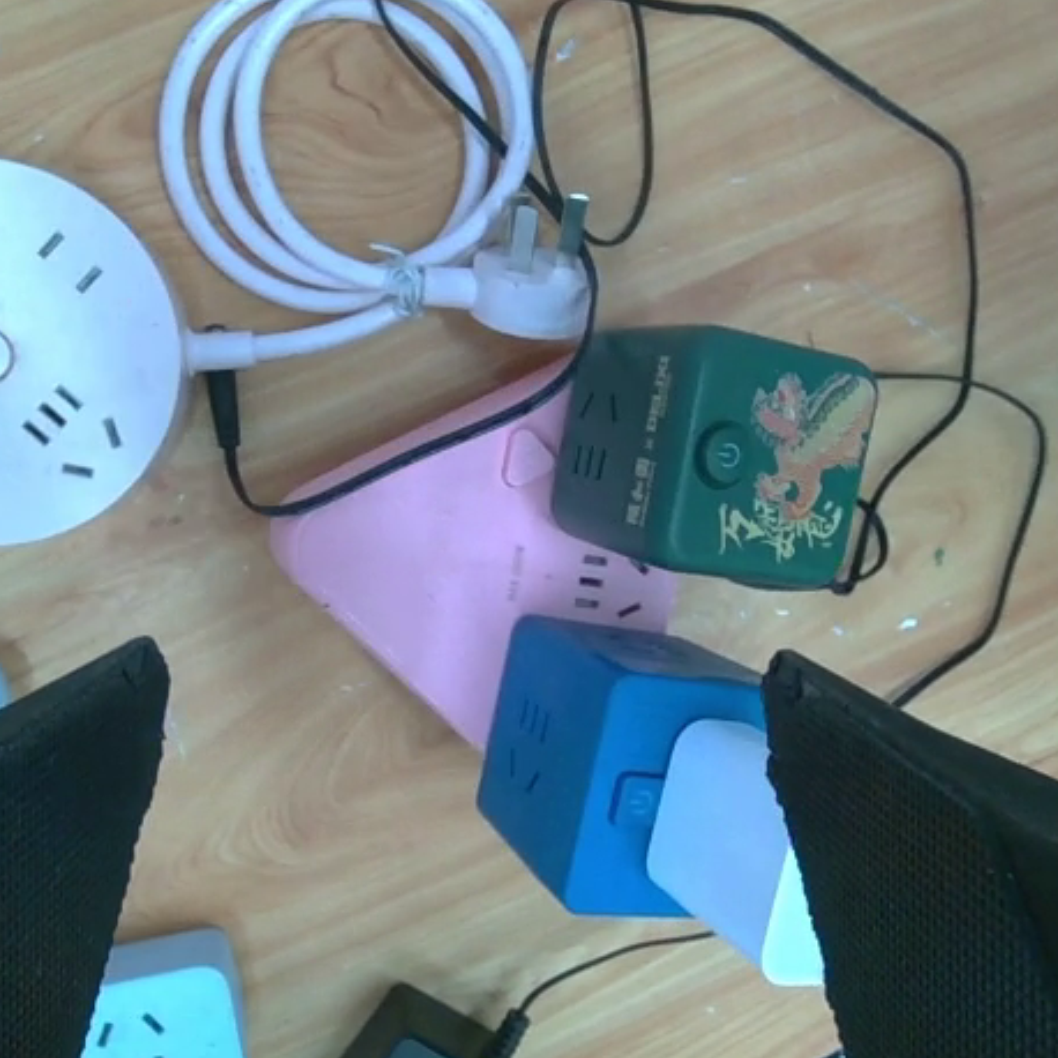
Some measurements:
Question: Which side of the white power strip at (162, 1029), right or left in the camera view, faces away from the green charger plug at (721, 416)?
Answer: left

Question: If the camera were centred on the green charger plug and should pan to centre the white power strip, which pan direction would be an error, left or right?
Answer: right

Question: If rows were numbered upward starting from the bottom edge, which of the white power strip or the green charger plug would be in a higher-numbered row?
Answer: the green charger plug

